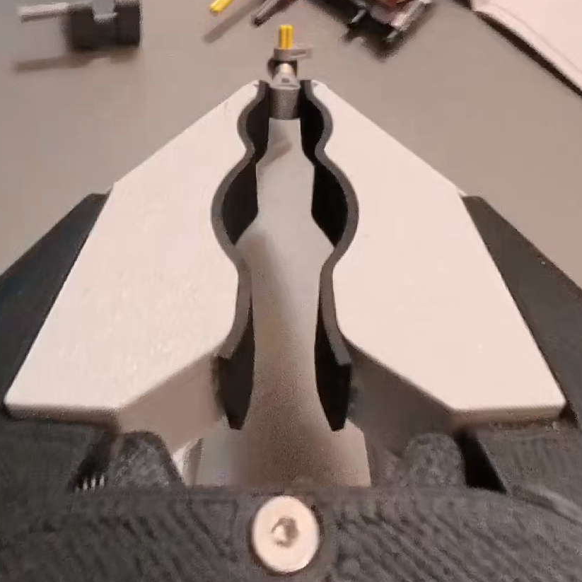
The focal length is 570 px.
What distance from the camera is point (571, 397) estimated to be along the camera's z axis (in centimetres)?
7.1

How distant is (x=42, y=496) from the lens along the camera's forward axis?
0.06 metres

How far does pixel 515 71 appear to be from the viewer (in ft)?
0.76

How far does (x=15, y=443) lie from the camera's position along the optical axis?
0.217ft

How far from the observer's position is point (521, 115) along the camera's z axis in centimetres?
22.4

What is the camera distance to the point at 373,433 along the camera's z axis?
0.08 m

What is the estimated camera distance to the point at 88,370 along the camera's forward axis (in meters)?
0.07
